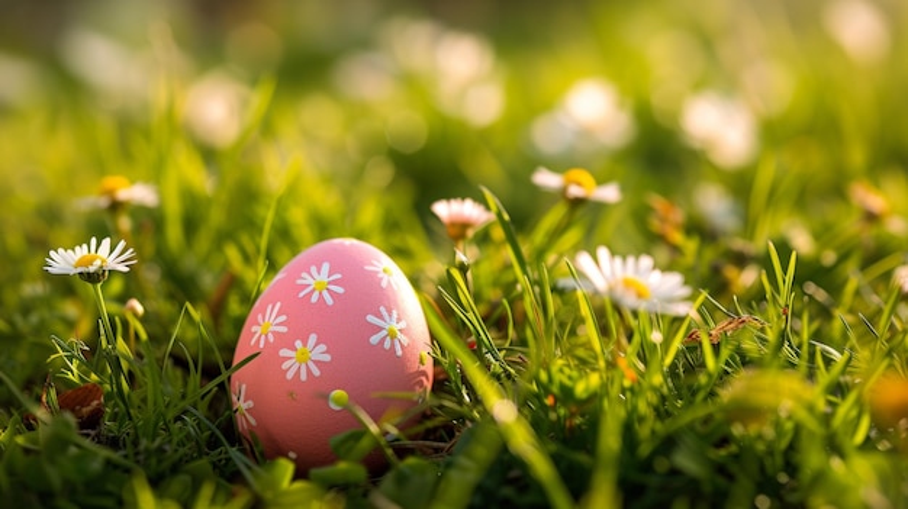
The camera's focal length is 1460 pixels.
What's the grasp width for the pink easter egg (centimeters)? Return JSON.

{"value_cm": 4.0}

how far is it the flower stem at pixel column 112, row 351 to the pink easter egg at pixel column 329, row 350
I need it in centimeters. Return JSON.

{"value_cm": 4.7}

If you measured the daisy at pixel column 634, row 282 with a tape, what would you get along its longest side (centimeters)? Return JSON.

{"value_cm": 2.7}

